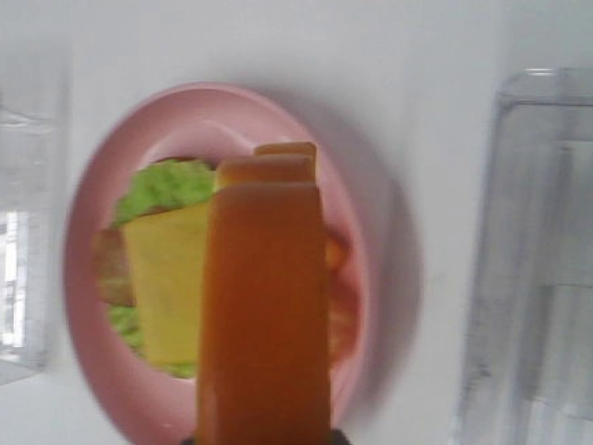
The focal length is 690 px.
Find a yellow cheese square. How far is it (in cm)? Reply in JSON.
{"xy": [164, 241], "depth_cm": 35.7}
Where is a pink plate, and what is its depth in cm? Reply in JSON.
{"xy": [213, 123], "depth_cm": 37.1}
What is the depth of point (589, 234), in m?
0.282
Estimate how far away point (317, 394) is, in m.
0.090
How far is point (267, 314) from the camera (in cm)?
9.1
